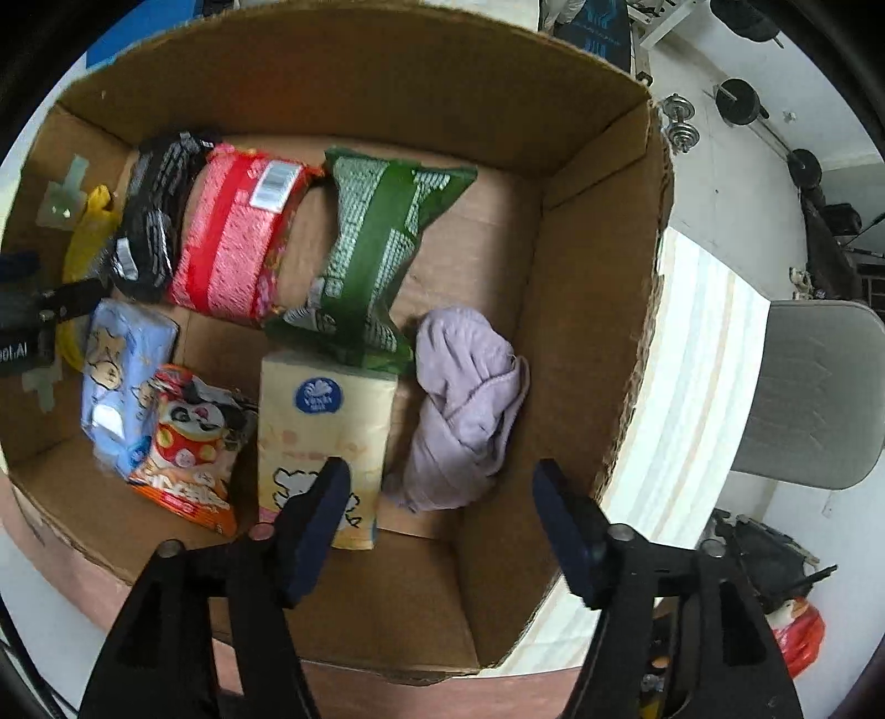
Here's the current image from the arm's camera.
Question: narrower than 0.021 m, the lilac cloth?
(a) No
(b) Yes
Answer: a

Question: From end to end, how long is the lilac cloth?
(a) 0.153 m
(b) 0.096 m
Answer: b

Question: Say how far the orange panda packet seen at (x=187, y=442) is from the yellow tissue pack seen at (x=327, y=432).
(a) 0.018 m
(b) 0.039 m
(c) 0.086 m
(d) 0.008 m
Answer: c

